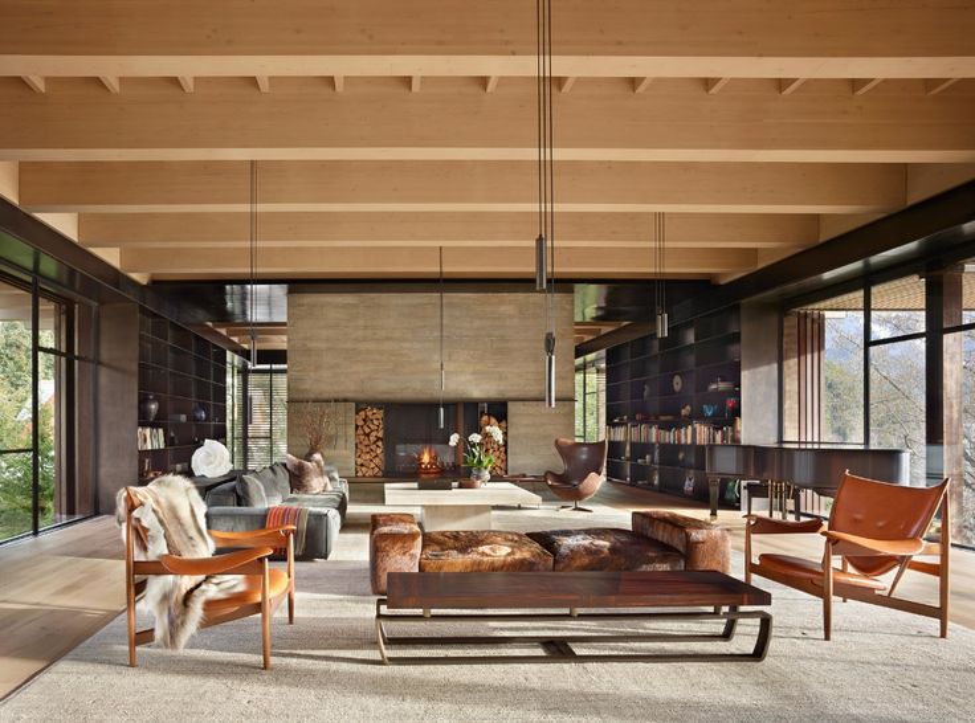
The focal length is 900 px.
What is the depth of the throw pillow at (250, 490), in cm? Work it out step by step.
Edge pixels: (252, 473), (252, 507)
True span ~ 26.3 cm
Span in the image = 507 - 473 = 34 px
Distance = focal length * true span / span in the image = 900 * 26.3 / 34 = 696.2 cm
